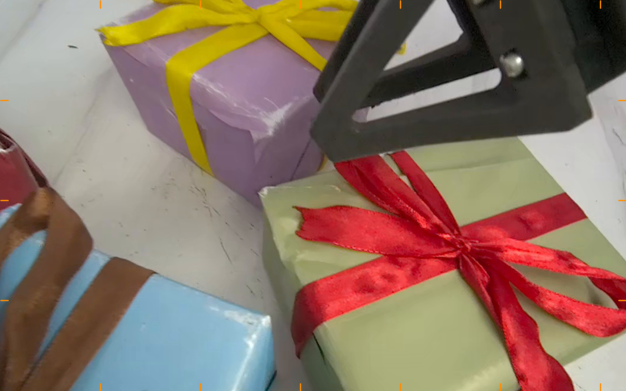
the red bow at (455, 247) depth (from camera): 19.3cm
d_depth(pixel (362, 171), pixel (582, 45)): 9.3cm
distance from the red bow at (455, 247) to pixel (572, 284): 6.0cm
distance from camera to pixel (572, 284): 18.9cm
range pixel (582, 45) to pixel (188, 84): 19.7cm
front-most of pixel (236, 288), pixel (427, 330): pixel (427, 330)
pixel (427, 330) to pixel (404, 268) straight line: 2.9cm
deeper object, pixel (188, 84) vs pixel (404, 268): pixel (188, 84)
